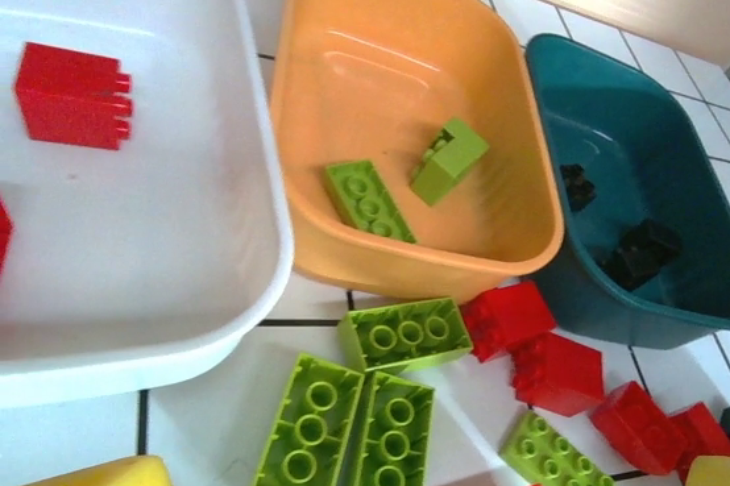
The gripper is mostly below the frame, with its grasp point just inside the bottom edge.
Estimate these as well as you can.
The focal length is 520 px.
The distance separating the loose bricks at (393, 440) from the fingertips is 0.150 m.
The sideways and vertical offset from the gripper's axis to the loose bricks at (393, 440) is 0.014 m to the left and 0.095 m down.
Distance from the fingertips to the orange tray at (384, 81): 0.351 m.
